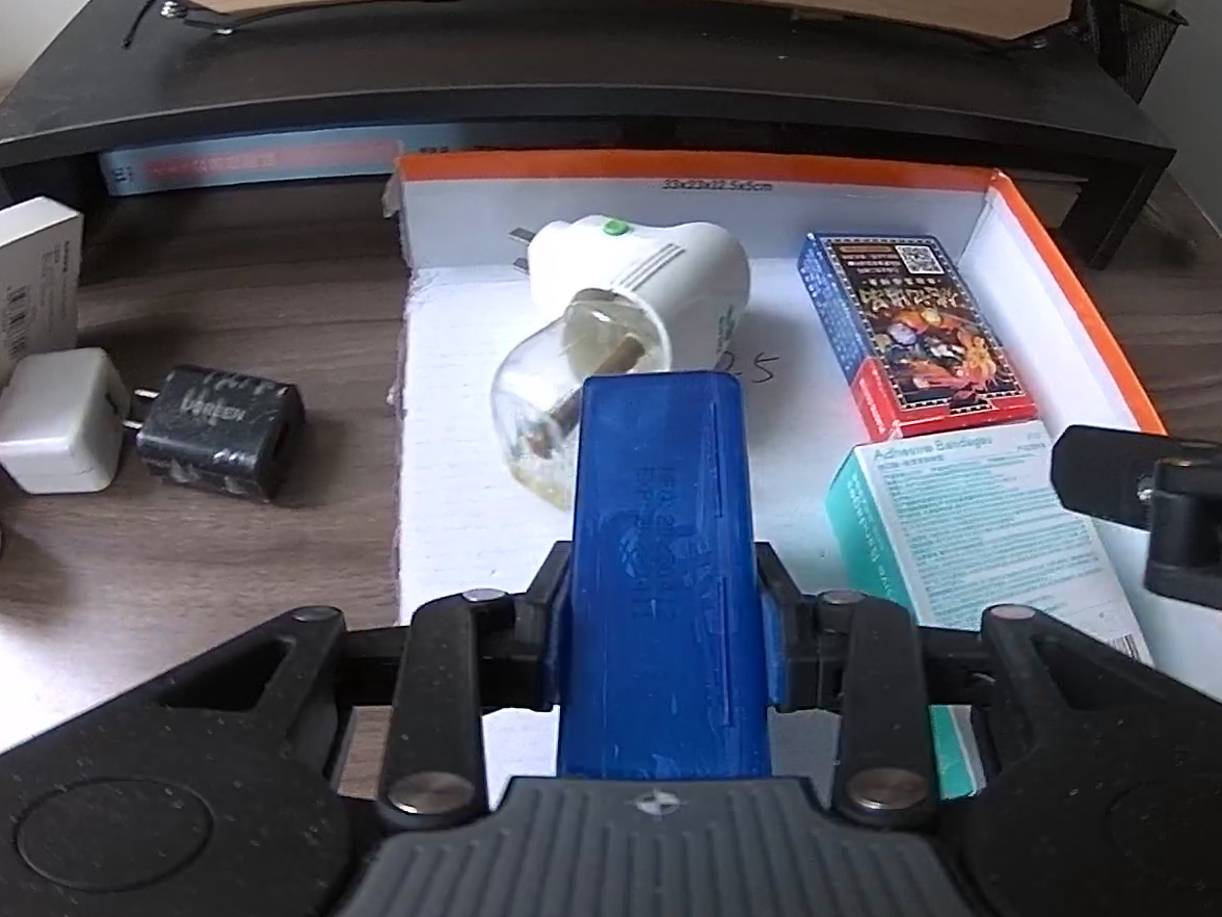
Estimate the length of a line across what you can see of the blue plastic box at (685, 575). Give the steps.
Physical size ≈ 3.0 cm
Edge pixels: (569, 577), (758, 574)
Size in pixels = √((758 − 569)² + (577 − 574)²) = 189 px
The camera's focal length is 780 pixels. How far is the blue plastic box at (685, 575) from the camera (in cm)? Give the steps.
Distance = focal length × physical size / size in pixels = 780 × 3.0 / 189 = 12.4 cm
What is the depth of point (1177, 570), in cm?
9.9
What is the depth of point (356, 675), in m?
0.091
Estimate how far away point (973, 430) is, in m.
0.215
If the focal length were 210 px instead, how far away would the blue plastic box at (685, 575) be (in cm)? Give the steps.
Distance = focal length × physical size / size in pixels = 210 × 3.0 / 189 = 3.3 cm
